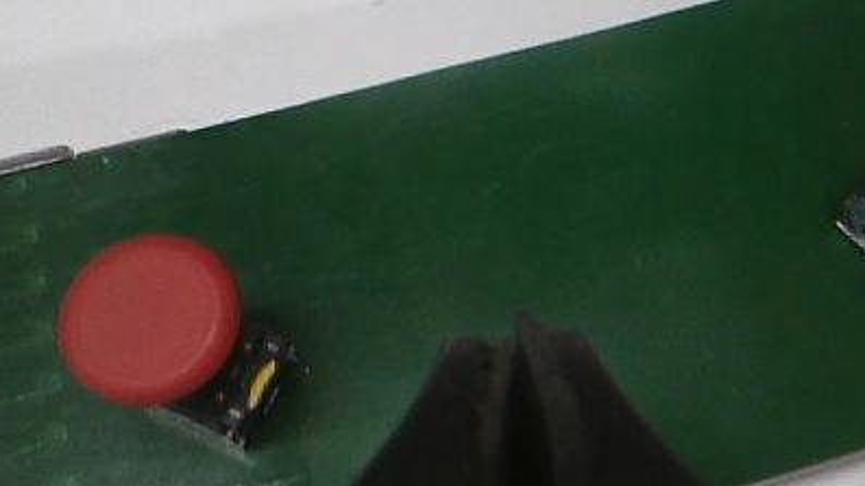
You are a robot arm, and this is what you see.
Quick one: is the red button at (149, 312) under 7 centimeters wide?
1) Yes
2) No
1) Yes
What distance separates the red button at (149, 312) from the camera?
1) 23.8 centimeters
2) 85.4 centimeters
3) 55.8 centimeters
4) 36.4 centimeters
1) 23.8 centimeters
